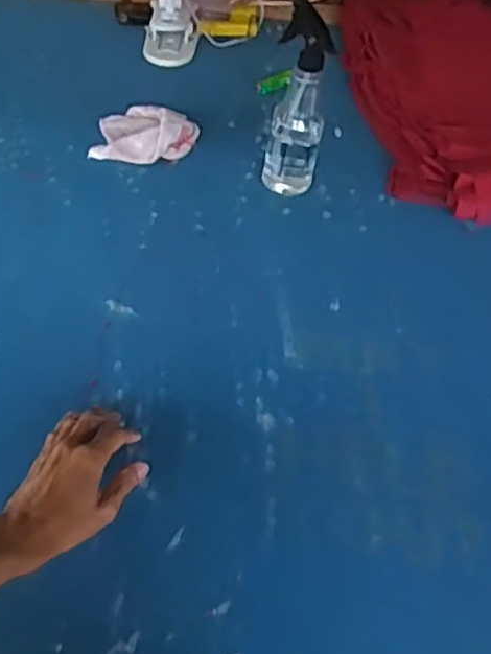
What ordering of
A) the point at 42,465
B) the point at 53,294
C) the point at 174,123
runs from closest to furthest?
the point at 42,465 → the point at 53,294 → the point at 174,123

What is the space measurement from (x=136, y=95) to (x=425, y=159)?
0.457 metres

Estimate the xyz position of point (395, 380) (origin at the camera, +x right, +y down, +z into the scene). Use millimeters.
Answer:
(161, 57, 768)

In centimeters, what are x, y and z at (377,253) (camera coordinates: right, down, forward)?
(16.4, -9.7, 87.7)

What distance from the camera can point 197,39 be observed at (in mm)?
1128

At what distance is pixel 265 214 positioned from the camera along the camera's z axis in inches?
35.61

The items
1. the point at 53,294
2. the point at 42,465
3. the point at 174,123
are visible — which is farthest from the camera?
the point at 174,123

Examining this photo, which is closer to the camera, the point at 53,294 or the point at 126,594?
the point at 126,594

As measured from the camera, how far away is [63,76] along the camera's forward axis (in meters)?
1.053

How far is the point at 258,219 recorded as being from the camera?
899mm

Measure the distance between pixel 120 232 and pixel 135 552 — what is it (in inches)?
16.26

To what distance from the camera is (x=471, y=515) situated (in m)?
0.686

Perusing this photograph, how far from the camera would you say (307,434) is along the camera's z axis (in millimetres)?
716

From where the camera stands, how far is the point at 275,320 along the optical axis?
797 mm

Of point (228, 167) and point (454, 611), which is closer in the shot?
point (454, 611)

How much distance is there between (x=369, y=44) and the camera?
108.4 centimetres

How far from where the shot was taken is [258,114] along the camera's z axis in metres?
1.036

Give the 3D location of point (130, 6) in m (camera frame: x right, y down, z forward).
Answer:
(-0.209, -0.573, 1.145)

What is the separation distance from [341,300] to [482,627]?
0.367 metres

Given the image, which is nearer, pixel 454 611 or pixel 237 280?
pixel 454 611

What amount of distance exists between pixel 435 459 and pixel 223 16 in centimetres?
82.4

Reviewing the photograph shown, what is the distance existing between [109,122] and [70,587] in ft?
2.114

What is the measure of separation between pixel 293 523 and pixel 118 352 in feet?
0.858
